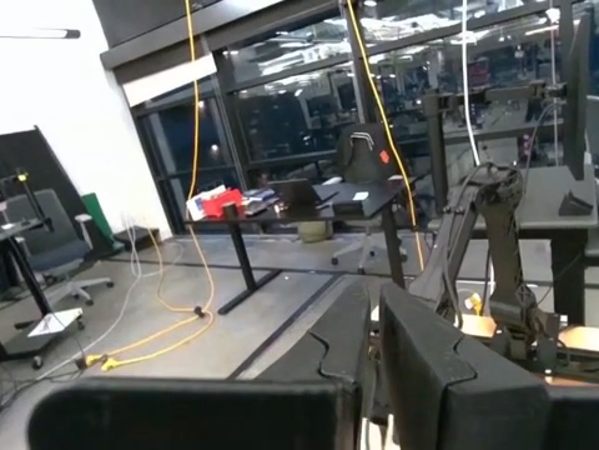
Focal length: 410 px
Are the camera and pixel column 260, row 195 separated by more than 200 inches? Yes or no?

No.

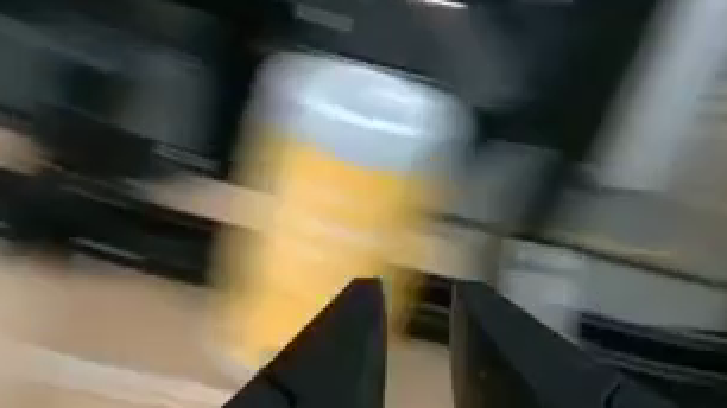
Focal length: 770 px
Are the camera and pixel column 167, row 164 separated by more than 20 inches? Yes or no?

Yes.

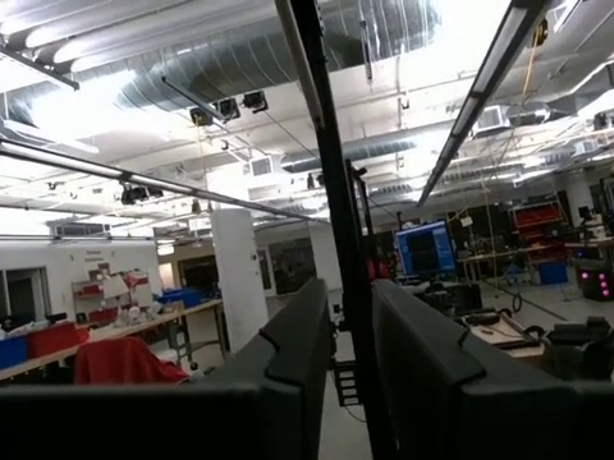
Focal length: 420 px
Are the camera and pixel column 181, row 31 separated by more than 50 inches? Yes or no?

Yes.

